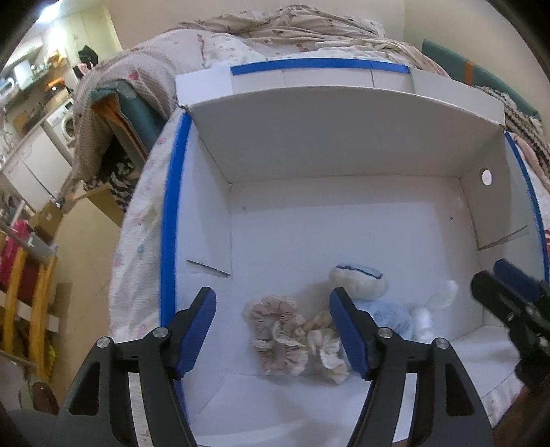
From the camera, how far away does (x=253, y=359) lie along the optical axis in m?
0.184

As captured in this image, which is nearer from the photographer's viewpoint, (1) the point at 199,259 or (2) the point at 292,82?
(1) the point at 199,259

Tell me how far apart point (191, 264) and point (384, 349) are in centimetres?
12.0

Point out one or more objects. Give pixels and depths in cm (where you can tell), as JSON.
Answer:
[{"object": "rumpled blanket", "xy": [292, 23]}, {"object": "white rolled cloth", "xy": [436, 306], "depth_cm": 17.6}, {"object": "light blue plush toy", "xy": [374, 295], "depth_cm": 15.4}]

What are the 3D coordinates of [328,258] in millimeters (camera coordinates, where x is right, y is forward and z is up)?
(56, 208, -24)

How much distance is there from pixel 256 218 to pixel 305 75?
0.883 feet

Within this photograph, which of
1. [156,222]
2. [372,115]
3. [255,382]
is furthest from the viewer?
[156,222]

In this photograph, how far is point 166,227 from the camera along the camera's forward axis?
4.29 inches

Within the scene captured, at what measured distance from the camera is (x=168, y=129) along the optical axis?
366mm

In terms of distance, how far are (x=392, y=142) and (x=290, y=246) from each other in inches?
5.90

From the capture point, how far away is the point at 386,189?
22.2 cm

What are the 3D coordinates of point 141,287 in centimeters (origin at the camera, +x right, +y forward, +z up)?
(-17.0, 22.9, -6.9)

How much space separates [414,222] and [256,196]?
0.188 meters

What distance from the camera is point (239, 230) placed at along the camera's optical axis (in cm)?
23.0

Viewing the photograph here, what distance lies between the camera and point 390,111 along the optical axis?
0.133m

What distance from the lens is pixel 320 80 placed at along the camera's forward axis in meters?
0.287

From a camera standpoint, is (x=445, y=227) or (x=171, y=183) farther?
(x=445, y=227)

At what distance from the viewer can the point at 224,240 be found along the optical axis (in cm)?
20.6
